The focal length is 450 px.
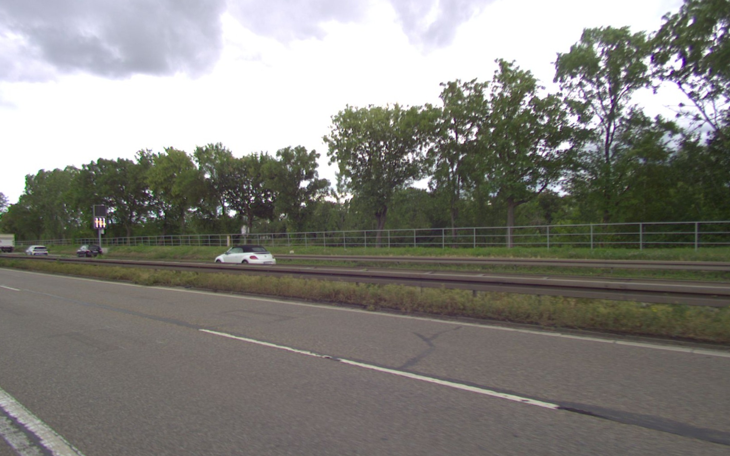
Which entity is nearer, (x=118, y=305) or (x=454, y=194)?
(x=118, y=305)

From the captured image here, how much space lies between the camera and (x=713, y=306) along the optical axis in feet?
24.3

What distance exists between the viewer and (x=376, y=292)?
10131 millimetres

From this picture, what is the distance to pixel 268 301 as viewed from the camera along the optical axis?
11.7 meters

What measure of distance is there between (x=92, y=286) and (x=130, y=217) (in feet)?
186

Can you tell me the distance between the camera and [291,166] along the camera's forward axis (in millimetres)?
39486

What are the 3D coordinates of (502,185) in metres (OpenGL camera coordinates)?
(8.59, 2.57, -28.65)

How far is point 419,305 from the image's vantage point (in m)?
9.58

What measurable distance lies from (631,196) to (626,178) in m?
1.10

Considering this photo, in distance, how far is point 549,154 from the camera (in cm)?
2905

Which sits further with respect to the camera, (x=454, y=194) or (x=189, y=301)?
(x=454, y=194)

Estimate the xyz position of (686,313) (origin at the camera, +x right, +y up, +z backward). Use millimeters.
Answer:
(4883, -1275, -7075)

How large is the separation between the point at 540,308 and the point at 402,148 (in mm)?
26581

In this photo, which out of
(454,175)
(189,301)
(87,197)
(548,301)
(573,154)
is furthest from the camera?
(87,197)

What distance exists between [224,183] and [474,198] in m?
26.4

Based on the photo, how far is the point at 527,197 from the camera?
2788 cm

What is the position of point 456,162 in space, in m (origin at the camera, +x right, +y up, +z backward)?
(7.27, 5.10, -36.61)

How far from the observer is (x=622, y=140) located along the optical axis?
25968 mm

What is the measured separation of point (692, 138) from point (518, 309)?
87.5ft

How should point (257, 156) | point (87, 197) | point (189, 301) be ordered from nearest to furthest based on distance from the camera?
point (189, 301)
point (257, 156)
point (87, 197)

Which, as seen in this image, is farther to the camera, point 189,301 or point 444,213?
point 444,213

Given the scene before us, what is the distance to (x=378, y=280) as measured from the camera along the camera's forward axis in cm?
1095

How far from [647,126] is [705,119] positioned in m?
5.47
